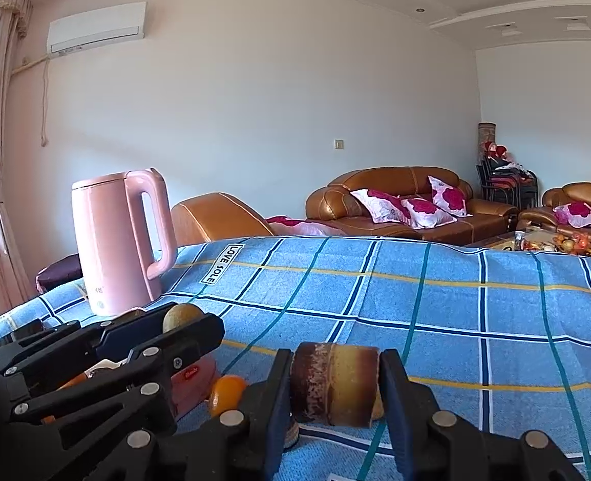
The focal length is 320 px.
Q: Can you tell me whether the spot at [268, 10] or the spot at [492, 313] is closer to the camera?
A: the spot at [492, 313]
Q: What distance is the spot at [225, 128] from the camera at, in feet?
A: about 7.8 ft
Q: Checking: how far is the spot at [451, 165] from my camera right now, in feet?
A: about 11.6 ft
